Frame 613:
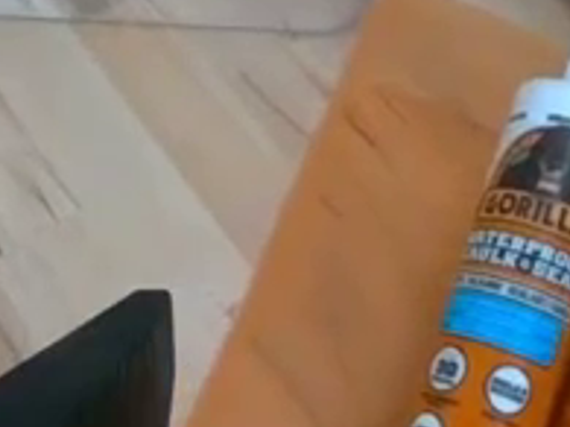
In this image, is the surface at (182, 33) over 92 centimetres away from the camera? no
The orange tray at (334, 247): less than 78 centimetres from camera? yes
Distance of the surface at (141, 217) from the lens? It's roughly 41.3 centimetres from the lens.
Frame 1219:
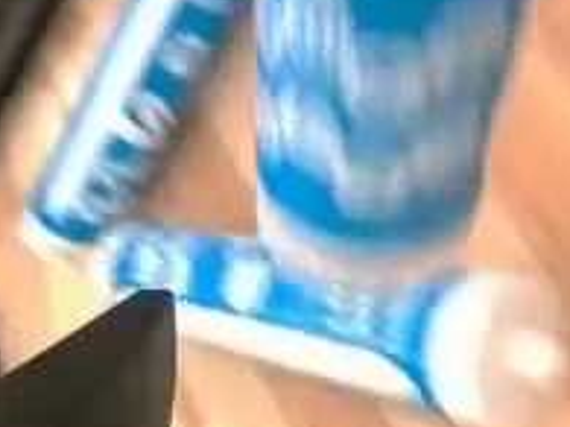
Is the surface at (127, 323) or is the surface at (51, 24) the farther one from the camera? That would be the surface at (51, 24).
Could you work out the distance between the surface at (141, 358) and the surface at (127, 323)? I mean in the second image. 0.8 centimetres or so.
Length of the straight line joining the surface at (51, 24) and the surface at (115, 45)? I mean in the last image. Looks like 17.1 centimetres.
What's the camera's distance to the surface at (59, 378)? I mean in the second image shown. Depth: 8.2 centimetres.
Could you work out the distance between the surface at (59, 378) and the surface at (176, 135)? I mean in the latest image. Best guess: 40.5 centimetres.
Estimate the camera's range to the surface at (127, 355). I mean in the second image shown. It's about 8.7 centimetres away.
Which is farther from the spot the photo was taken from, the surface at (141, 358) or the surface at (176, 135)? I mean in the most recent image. I think the surface at (176, 135).
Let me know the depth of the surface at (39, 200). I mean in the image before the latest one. 40.8 centimetres or so.
